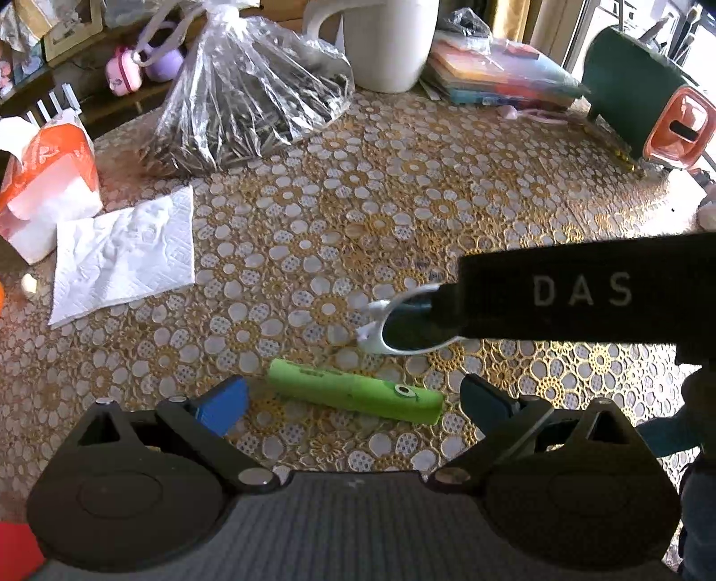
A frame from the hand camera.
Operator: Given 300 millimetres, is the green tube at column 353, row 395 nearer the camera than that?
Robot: Yes
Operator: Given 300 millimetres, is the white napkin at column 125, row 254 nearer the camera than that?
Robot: Yes
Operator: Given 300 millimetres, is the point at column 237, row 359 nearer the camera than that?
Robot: Yes
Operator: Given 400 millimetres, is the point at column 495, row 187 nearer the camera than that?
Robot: Yes
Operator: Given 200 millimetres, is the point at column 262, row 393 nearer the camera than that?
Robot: Yes
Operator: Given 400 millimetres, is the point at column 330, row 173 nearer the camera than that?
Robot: Yes
